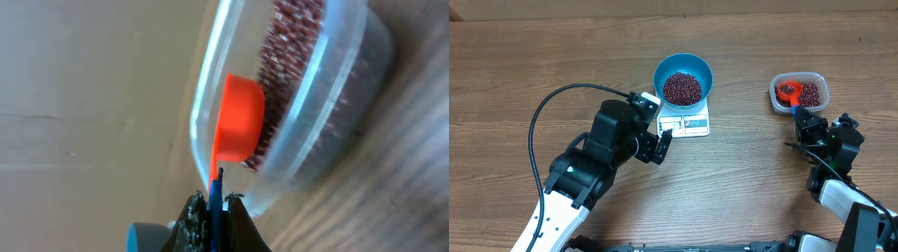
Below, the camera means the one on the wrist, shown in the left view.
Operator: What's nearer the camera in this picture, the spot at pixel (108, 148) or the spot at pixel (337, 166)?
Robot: spot at pixel (337, 166)
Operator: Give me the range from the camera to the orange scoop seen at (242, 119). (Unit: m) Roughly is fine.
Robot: 0.15
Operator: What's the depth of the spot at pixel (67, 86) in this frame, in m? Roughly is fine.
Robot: 0.42
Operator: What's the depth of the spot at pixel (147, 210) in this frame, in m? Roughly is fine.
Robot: 0.70
